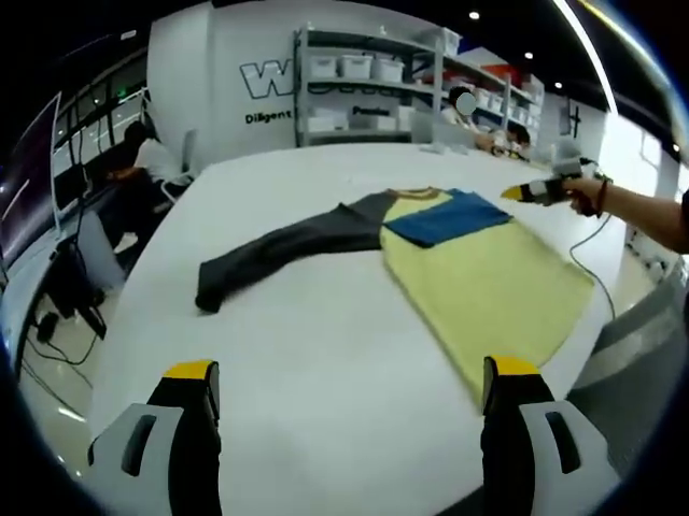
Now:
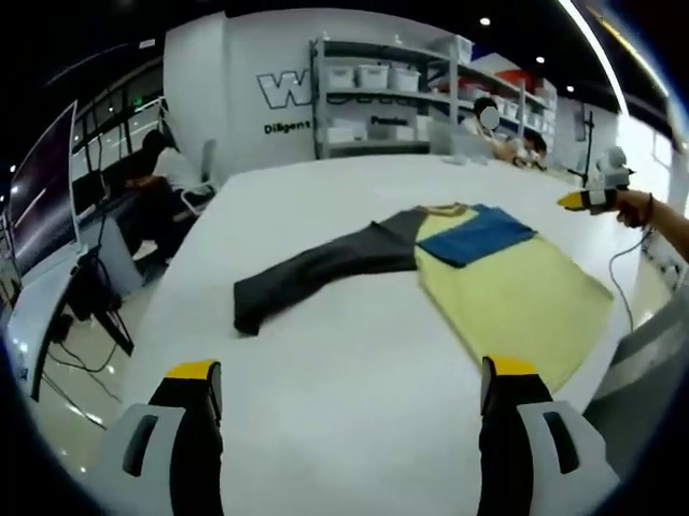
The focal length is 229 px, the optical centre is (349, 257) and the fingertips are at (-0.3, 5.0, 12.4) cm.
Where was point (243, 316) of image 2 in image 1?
[205, 294]
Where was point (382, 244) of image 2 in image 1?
[347, 224]
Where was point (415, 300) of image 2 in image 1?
[377, 279]
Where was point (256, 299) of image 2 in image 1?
[219, 278]
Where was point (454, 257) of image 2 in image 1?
[421, 237]
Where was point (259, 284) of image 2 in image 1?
[224, 263]
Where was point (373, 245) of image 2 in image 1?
[337, 225]
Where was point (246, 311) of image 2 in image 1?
[207, 289]
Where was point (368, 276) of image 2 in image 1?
[330, 256]
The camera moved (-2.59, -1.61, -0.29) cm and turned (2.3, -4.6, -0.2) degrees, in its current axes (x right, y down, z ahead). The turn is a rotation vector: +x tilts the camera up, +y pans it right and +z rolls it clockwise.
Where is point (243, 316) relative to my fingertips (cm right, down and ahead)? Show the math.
Same point in image 1: (205, 294)
Lens distortion: too large to triangulate
Estimated depth ≈ 23.0 cm
Right of the camera ≈ -11.7 cm
Down from the camera ≈ 6.6 cm
Offset = (right, down, depth) - fingertips = (-11.7, 6.6, 23.0) - (-0.3, 5.0, 12.4) = (-11.4, 1.6, 10.6) cm
Between the fingers? no
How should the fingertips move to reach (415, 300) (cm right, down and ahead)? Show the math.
Same point in image 1: (377, 279)
Lens distortion: too large to triangulate
Estimated depth ≈ 26.6 cm
Right of the camera ≈ 8.0 cm
Down from the camera ≈ 5.2 cm
Offset = (right, down, depth) - fingertips = (8.0, 5.2, 26.6) - (-0.3, 5.0, 12.4) = (8.3, 0.2, 14.2) cm
Between the fingers? no
